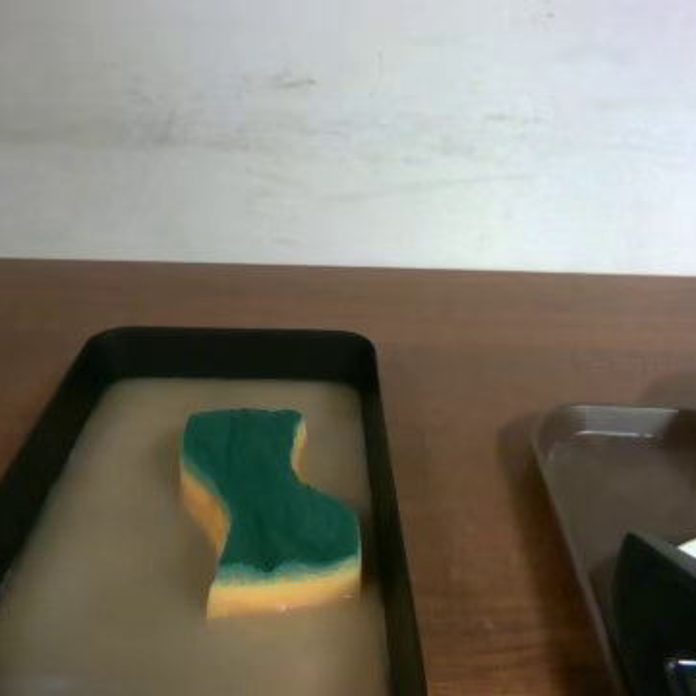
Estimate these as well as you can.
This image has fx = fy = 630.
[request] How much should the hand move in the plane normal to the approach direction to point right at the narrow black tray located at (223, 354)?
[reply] left: 2.3 inches, then down: 4.8 inches
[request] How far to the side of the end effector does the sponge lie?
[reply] left: 0.5 inches
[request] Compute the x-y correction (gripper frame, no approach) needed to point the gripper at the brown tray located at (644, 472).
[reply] right: 7.8 inches, then down: 6.0 inches
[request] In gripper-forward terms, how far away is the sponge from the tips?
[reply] 5.8 inches
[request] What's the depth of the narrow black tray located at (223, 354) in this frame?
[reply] 17.1 inches
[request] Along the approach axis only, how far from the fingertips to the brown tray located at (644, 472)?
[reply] 8.9 inches
